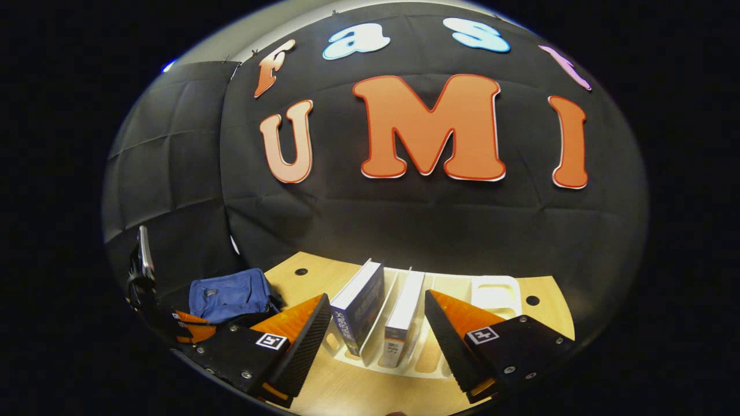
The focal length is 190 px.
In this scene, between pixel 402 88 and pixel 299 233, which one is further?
pixel 299 233

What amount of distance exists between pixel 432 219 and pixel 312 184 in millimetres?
375

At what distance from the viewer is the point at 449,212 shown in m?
0.45

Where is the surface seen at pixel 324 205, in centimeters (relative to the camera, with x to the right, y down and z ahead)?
(-14.8, -2.7, 57.8)

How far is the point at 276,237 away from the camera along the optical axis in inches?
26.87

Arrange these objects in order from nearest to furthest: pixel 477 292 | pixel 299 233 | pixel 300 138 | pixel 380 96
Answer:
pixel 477 292 < pixel 380 96 < pixel 300 138 < pixel 299 233

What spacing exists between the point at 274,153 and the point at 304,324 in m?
0.62

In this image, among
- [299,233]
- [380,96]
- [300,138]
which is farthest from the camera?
[299,233]

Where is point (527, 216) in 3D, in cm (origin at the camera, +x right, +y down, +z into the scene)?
(41.4, 1.2, 35.8)

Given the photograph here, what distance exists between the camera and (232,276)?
41.1cm

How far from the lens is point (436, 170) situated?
401 millimetres

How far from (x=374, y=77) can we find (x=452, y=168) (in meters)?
0.32

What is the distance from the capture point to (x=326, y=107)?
426 millimetres

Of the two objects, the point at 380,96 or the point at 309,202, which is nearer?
the point at 380,96

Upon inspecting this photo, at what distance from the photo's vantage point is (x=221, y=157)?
0.54 meters

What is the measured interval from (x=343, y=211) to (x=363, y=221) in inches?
2.91

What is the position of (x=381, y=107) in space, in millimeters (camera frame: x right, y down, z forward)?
(26, -283, 372)

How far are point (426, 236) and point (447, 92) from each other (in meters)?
0.43

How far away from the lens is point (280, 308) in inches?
17.80

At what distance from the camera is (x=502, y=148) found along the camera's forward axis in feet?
1.03

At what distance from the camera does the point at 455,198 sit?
1.377 feet

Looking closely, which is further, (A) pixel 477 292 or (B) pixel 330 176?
(B) pixel 330 176

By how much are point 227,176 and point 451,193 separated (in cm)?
80.7
